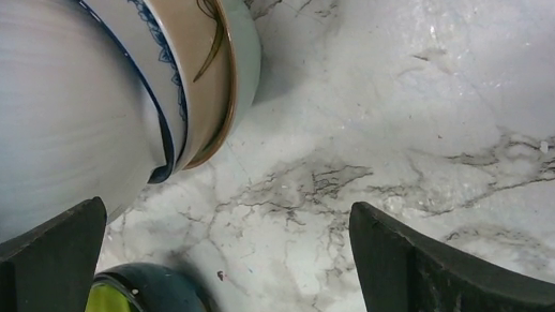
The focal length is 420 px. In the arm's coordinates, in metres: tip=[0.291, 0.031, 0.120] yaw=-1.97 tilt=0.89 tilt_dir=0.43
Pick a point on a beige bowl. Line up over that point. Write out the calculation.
Beige bowl: at (181, 4)
Going straight down, the gripper lands at: (366, 143)
Error right in the picture ≈ -0.045 m
Error up in the picture ≈ 0.070 m
Picture right, in the arm's axes = (cos(yaw), sin(yaw)) = (cos(-1.97), sin(-1.97)) = (-0.389, -0.921)
Picture up, in the arm's axes = (-sin(yaw), cos(yaw)) = (0.921, -0.389)
Move = error right · picture right + error up · picture up = -0.045 · (-0.389, -0.921) + 0.070 · (0.921, -0.389) = (0.082, 0.014) m
Target = tip + move = (0.291, 0.031) + (0.082, 0.014) = (0.373, 0.045) m
Distance to move = √(0.082² + 0.014²) = 0.083 m
Lined up already (within 0.02 m)? 0.083 ≥ 0.02, so no
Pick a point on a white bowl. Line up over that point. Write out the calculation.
White bowl: at (48, 120)
Going straight down, the gripper lands at: (366, 143)
Error right in the picture ≈ -0.049 m
Error up in the picture ≈ 0.031 m
Picture right, in the arm's axes = (cos(yaw), sin(yaw)) = (cos(-1.97), sin(-1.97)) = (-0.389, -0.921)
Picture up, in the arm's axes = (-sin(yaw), cos(yaw)) = (0.921, -0.389)
Move = error right · picture right + error up · picture up = -0.049 · (-0.389, -0.921) + 0.031 · (0.921, -0.389) = (0.048, 0.033) m
Target = tip + move = (0.291, 0.031) + (0.048, 0.033) = (0.339, 0.064) m
Distance to move = √(0.048² + 0.033²) = 0.058 m
Lined up already (within 0.02 m)? 0.058 ≥ 0.02, so no
